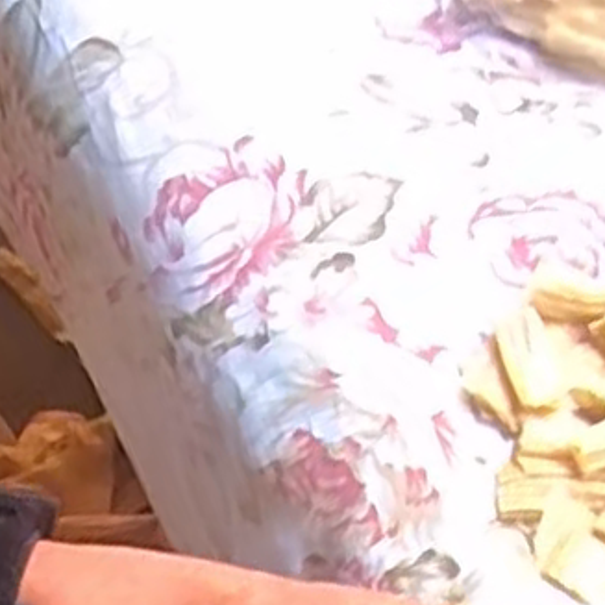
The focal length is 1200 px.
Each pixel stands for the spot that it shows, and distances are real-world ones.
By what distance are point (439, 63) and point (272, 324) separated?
0.522 ft

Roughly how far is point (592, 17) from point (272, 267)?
0.19m

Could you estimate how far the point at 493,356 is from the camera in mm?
425

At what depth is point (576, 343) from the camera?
434 mm

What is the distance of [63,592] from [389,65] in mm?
329

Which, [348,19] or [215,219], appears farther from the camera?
[348,19]

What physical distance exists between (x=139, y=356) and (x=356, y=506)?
0.15 metres

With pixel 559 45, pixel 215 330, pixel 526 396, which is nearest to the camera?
pixel 526 396

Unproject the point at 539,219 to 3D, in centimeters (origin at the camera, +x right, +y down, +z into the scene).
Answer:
(9.2, -3.2, 46.8)

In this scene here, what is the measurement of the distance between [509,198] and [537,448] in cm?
11.3

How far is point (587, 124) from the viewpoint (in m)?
0.51

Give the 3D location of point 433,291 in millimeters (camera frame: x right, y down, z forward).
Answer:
(49, -4, 447)

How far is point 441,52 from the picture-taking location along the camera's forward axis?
21.28 inches

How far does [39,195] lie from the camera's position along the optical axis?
0.58m

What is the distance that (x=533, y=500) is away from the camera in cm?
39.0

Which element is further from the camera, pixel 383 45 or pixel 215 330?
pixel 383 45

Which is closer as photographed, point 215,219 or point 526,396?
point 526,396

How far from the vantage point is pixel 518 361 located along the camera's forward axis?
1.384ft

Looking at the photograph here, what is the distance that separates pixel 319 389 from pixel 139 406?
123mm

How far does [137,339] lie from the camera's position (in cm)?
50.9

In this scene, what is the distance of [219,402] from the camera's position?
0.45 meters

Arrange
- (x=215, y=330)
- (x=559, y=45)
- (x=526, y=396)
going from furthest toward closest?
(x=559, y=45)
(x=215, y=330)
(x=526, y=396)

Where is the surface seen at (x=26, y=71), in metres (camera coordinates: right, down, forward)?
(-0.129, -0.108, 0.572)
